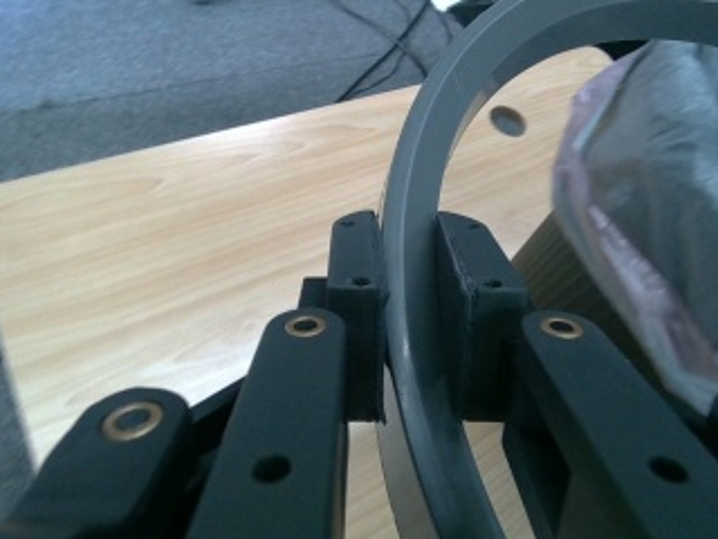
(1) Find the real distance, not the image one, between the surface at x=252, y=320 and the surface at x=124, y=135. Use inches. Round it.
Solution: Just about 39 in.
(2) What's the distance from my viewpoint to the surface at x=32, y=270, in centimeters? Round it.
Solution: That's 39 cm.
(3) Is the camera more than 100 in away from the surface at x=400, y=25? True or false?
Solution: False
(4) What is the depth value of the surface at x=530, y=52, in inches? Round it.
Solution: The surface at x=530, y=52 sits about 5 in away.
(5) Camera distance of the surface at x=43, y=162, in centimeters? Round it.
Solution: Around 112 cm.
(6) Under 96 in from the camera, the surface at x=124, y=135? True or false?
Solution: True
